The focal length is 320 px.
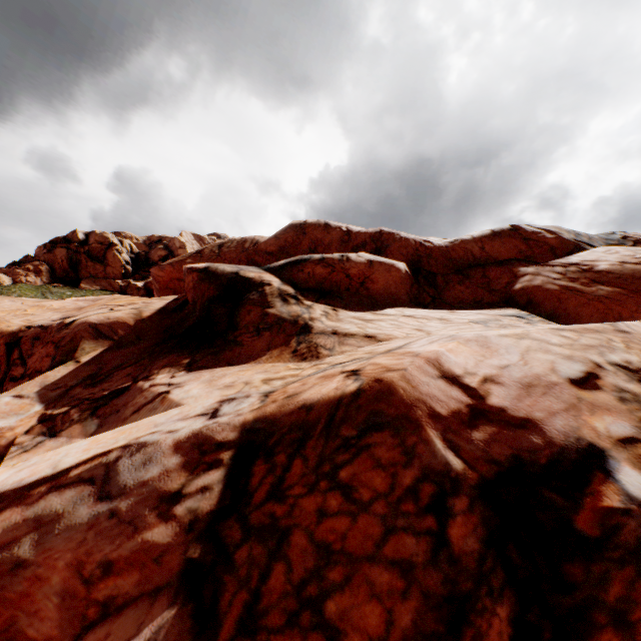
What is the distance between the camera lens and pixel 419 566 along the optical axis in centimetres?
316

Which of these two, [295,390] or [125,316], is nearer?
[295,390]

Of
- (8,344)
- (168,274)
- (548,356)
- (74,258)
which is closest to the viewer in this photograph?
(548,356)

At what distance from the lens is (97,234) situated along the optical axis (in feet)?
208

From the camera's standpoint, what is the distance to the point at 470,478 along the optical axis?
11.4 feet

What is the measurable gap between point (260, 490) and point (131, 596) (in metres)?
1.92

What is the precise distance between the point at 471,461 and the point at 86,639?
197 inches

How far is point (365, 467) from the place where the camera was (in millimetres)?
3969

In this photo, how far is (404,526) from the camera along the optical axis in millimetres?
3395

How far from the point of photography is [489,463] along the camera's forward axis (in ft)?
11.9

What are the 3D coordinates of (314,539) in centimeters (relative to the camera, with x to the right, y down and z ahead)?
(-6, 250, 367)

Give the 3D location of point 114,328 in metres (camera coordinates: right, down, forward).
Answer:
(-9.04, 0.33, 14.08)

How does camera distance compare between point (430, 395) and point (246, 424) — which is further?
point (246, 424)

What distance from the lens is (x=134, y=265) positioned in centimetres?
7112

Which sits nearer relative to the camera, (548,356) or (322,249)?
(548,356)

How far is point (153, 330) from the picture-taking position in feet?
49.4

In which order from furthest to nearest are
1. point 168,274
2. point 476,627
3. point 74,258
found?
point 74,258, point 168,274, point 476,627

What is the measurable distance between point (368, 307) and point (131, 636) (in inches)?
474

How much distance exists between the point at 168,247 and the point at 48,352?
228 ft

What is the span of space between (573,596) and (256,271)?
1448 centimetres

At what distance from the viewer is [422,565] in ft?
10.4

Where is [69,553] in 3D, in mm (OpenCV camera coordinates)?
(-3183, 2954, 4066)

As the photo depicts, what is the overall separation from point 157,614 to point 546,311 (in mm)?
15624
